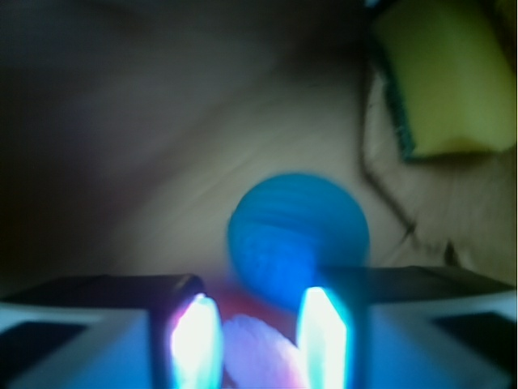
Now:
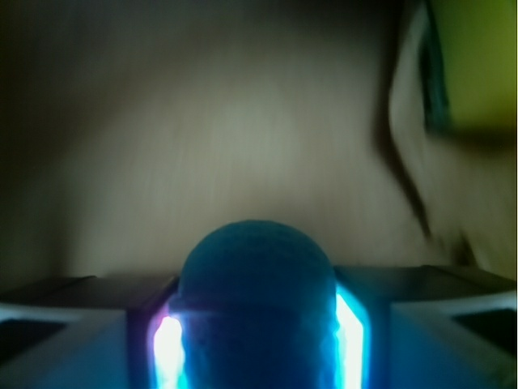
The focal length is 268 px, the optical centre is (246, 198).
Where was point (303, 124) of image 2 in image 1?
[299, 161]
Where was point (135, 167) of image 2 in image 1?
[169, 208]
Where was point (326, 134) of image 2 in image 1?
[319, 167]
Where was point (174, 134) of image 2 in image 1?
[197, 179]
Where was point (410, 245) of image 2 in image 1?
[400, 253]
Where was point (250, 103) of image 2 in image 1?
[255, 149]
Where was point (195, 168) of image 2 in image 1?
[216, 204]
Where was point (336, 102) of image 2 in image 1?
[324, 140]
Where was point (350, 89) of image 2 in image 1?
[335, 128]
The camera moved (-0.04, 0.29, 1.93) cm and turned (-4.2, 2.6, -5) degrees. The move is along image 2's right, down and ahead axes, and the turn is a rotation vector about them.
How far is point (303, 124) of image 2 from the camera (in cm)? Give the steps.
Same point in image 1: (299, 161)
Lens distortion: small
Without the rotation = (299, 161) rotated by (4.2, -2.6, 5) degrees = (291, 145)
Disparity in y = 145 - 124 = 21 px
Pixels from centre = 145 - 198 = -53 px
Depth = (focal length * move down - pixels from centre * move ahead) / disparity = (268 * 0.29 - (-53) * 1.93) / 21 = (77.72 - (-102.29)) / 21 = 180.01 / 21 = 8.6 cm
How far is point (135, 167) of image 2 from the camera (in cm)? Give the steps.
Same point in image 1: (169, 208)
Lens distortion: small
Without the rotation = (169, 208) rotated by (4.2, -2.6, 5) degrees = (156, 181)
Disparity in x = 156 - 135 = 21 px
Pixels from centre = 156 - 246 = -90 px
Depth = (focal length * move right - pixels from centre * move ahead) / disparity = (268 * (-0.04) - (-90) * 1.93) / 21 = (-10.72 - (-173.7)) / 21 = 162.98 / 21 = 7.8 cm
